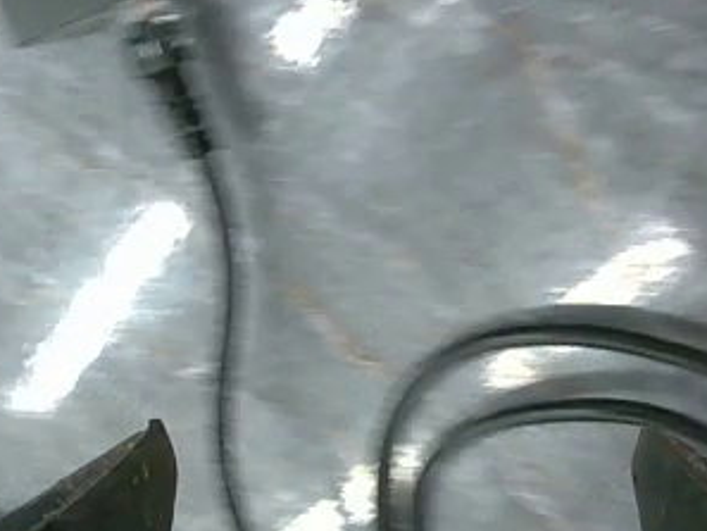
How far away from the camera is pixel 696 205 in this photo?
188mm

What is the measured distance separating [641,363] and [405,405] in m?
0.063

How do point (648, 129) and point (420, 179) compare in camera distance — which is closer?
point (648, 129)

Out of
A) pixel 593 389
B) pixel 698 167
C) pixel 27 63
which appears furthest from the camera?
pixel 27 63

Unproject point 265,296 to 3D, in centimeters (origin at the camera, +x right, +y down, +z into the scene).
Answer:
(-2.3, 0.8, 24.8)

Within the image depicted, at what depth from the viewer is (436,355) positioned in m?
0.229

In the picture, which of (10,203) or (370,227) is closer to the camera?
(370,227)

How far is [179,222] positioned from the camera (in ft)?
0.827

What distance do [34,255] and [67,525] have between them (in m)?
0.190

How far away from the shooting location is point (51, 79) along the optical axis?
10.04 inches

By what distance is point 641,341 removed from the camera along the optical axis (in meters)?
0.202

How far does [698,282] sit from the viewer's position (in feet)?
0.634

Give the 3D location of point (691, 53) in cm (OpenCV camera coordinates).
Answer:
(6.6, -4.1, 17.9)

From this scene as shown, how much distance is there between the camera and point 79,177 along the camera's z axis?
26.3 cm

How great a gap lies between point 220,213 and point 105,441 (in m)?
0.099

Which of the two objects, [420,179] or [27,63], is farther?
[27,63]

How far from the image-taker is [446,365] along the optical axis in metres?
0.229

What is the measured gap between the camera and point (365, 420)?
0.809ft

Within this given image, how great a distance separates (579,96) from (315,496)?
13.7cm

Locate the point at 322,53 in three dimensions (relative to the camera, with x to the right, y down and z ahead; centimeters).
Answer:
(-0.7, -4.8, 21.6)

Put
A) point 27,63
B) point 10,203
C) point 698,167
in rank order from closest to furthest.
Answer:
point 698,167
point 27,63
point 10,203

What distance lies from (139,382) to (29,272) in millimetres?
46

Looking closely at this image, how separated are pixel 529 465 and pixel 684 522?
0.111 metres
